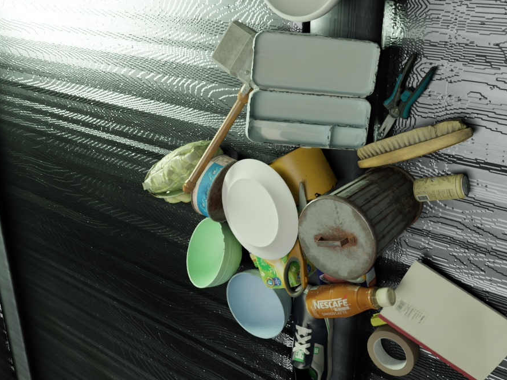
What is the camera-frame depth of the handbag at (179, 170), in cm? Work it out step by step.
Edge pixels: (193, 141), (172, 203)
Real size across the view ~ 13.7 cm
Size in pixels = sqrt((193 - 172)**2 + (203 - 141)**2) = 65 px
Focal length ~ 530 px
Depth = focal length * real size / size in pixels = 530 * 13.7 / 65 = 111.7 cm
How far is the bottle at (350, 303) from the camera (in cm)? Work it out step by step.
Edge pixels: (305, 302), (396, 298)
Real size across the view ~ 15.9 cm
Size in pixels = sqrt((396 - 305)**2 + (302 - 298)**2) = 91 px
Depth = focal length * real size / size in pixels = 530 * 15.9 / 91 = 92.6 cm
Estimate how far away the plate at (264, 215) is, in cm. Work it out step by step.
Edge pixels: (238, 161), (283, 256)
Real size across the view ~ 18.9 cm
Size in pixels = sqrt((283 - 238)**2 + (256 - 161)**2) = 105 px
Depth = focal length * real size / size in pixels = 530 * 18.9 / 105 = 95.4 cm
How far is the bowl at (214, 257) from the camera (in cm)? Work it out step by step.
Edge pixels: (207, 217), (207, 288)
Real size across the view ~ 15.2 cm
Size in pixels = 288 - 217 = 71 px
Depth = focal length * real size / size in pixels = 530 * 15.2 / 71 = 113.5 cm
